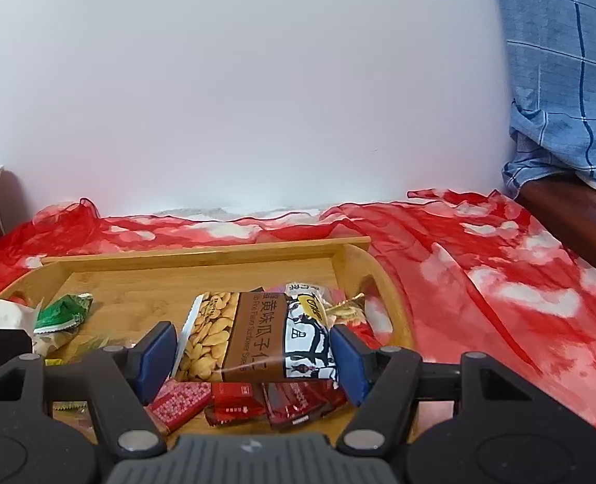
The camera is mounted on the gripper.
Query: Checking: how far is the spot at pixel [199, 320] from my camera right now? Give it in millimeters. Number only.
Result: 153
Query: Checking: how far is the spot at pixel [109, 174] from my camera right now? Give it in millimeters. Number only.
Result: 619
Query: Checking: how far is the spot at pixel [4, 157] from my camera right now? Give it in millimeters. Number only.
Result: 581
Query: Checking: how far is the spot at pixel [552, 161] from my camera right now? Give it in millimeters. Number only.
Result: 549
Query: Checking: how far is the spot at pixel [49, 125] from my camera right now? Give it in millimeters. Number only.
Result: 568
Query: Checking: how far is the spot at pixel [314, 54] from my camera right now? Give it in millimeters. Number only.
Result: 559
